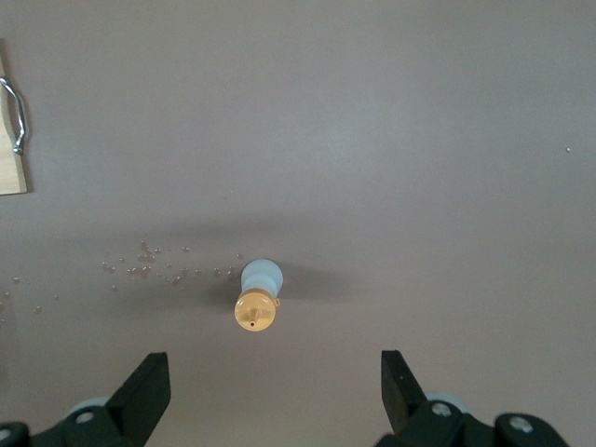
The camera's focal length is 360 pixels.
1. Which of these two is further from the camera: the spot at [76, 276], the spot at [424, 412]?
The spot at [76, 276].
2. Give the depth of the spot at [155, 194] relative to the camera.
59.8cm.
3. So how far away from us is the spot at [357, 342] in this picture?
64.8cm.
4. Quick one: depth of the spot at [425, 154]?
60.8cm.
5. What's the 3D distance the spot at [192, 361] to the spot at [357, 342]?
29.7cm.
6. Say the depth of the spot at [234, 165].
59.7cm.
